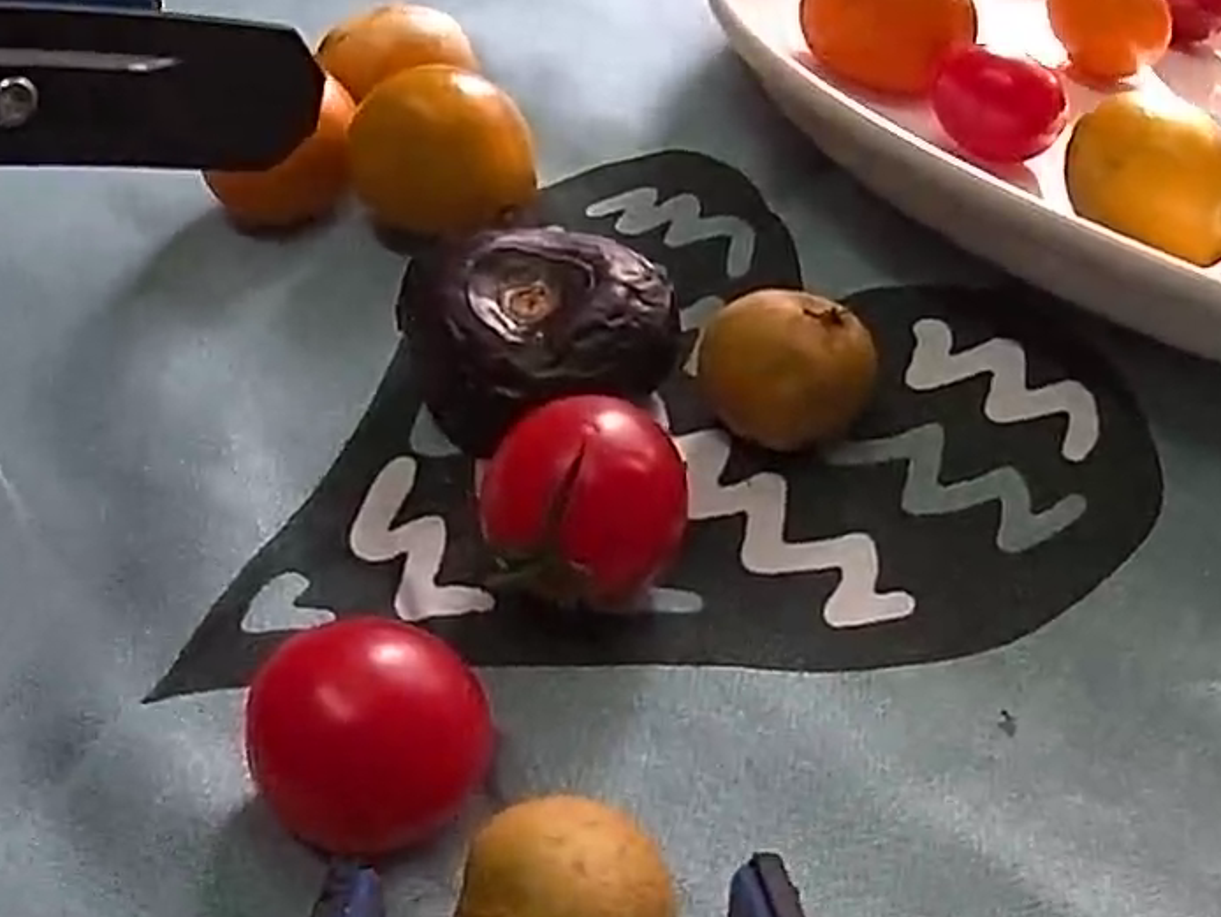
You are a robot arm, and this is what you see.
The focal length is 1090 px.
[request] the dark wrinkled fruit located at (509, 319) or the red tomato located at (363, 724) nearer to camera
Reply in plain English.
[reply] Measured from the camera, the closer of the dark wrinkled fruit located at (509, 319) and the red tomato located at (363, 724) is the red tomato.
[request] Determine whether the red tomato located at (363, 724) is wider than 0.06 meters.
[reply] no
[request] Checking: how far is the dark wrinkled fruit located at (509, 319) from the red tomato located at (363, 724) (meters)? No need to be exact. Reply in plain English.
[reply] The dark wrinkled fruit located at (509, 319) and the red tomato located at (363, 724) sit about 0.08 meters from each other.
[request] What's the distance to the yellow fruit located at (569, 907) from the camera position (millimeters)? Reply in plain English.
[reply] The z-distance from the camera to the yellow fruit located at (569, 907) is 110 millimeters.
